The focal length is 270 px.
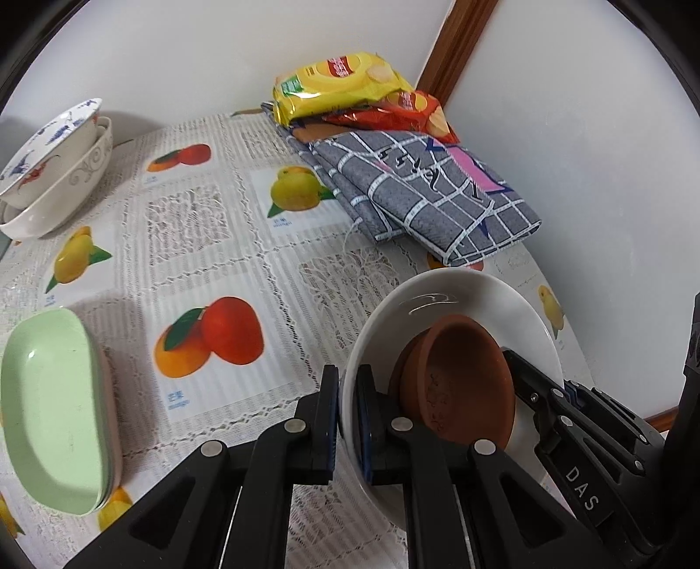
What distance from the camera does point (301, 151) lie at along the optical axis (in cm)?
28.2

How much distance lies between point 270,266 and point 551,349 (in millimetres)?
206

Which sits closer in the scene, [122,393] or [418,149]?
[122,393]

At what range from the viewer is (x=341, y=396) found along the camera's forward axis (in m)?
0.093

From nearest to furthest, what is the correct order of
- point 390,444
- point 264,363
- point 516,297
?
point 390,444, point 516,297, point 264,363

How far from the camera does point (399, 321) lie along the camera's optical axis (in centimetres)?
11.8

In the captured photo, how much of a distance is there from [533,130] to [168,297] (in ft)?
1.894

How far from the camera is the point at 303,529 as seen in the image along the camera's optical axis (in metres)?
0.129

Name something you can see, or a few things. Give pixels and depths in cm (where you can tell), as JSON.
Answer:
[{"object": "folded grey checked cloth", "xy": [420, 193]}, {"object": "fruit-print tablecloth", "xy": [209, 246], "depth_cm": 20.4}, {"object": "white bowl", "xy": [473, 296], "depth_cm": 12.9}]

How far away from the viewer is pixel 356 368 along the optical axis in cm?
9.2

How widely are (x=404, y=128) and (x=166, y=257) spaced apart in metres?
0.345

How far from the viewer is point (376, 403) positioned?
8.6 cm

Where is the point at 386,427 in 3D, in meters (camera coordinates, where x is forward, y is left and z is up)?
(0.076, -0.013, -0.038)

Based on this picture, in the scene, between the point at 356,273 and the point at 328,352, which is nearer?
the point at 328,352

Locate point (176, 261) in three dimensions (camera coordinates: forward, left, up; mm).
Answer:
(189, 139, 35)

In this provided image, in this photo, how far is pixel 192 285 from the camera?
0.185 meters

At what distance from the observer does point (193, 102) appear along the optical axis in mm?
273

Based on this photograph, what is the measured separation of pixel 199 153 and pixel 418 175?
261 millimetres
